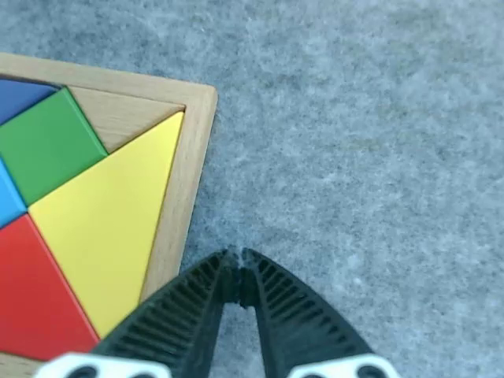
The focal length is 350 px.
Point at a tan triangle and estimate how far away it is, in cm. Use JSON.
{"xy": [120, 117], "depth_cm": 13.9}
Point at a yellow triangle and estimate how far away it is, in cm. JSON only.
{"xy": [97, 222], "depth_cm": 13.1}
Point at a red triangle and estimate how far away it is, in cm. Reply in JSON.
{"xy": [44, 324], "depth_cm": 12.5}
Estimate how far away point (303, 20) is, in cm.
15.6
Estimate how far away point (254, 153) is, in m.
0.144
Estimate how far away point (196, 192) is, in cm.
14.1
